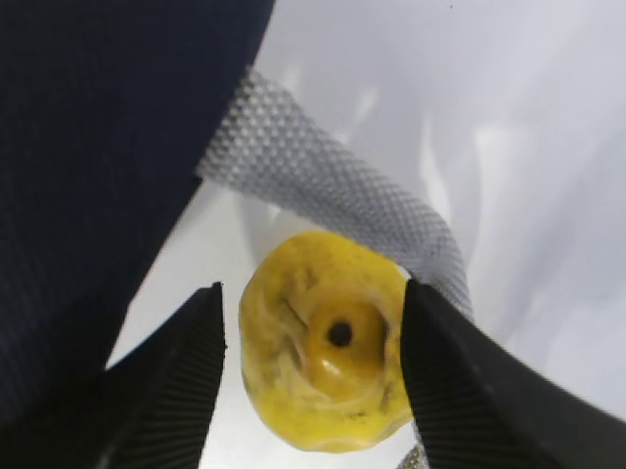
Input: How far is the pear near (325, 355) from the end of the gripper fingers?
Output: 1.0cm.
